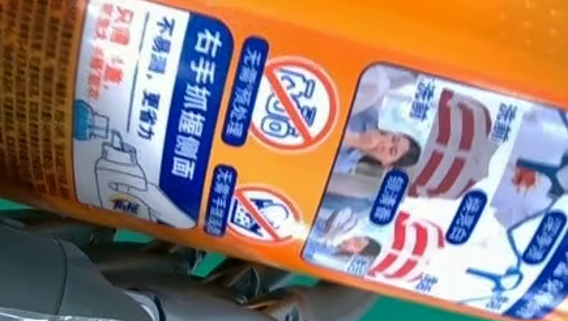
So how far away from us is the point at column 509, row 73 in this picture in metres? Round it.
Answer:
0.10 metres.
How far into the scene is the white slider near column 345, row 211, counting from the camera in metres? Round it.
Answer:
No white slider in view.
